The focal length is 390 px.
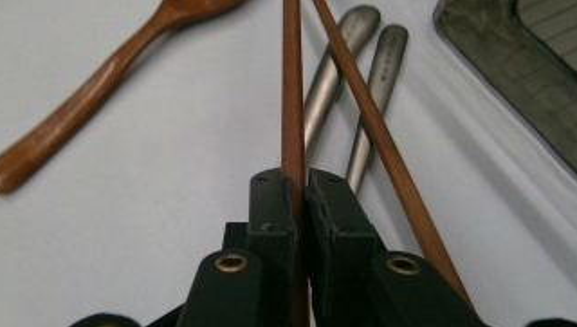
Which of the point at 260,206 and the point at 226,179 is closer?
the point at 260,206

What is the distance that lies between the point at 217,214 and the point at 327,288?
8.4 centimetres

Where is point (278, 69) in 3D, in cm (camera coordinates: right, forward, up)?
(-0.5, 18.6, 4.4)

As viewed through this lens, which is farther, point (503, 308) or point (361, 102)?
point (361, 102)

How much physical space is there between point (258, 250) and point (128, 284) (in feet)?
0.292

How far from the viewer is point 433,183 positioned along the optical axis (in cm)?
16.0

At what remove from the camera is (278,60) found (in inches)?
7.43

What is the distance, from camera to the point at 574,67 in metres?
0.155

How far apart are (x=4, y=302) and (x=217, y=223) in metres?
0.085

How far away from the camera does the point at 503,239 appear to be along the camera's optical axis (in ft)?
0.490

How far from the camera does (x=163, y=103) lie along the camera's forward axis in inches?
7.00

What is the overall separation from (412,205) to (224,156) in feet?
0.252

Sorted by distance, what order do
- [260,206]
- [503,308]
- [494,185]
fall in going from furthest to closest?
[494,185] > [503,308] > [260,206]

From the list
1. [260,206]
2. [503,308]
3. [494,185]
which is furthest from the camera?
[494,185]

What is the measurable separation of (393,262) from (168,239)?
101 millimetres

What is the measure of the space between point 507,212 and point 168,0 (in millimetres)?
178

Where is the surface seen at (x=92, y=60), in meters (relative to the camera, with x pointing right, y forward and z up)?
(-0.099, 0.190, 0.052)

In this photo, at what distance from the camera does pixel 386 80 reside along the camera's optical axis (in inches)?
7.06

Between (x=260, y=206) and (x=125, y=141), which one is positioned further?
(x=125, y=141)

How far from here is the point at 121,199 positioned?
0.156 m

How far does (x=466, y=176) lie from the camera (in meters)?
0.161

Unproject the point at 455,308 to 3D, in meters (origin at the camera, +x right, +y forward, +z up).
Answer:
(0.025, 0.061, -0.022)

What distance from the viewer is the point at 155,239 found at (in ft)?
0.487
